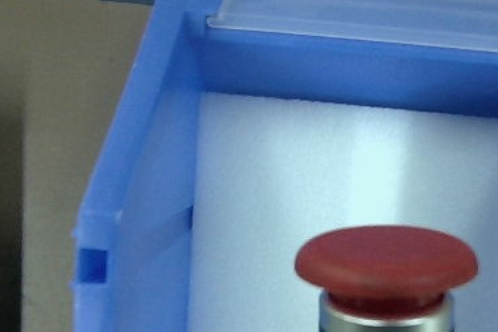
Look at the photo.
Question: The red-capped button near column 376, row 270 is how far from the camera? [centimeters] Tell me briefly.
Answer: The red-capped button near column 376, row 270 has a depth from the camera of 14 centimeters.

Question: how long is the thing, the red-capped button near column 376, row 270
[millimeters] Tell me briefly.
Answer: Taking its longest dimension, the red-capped button near column 376, row 270 measures about 42 millimeters.

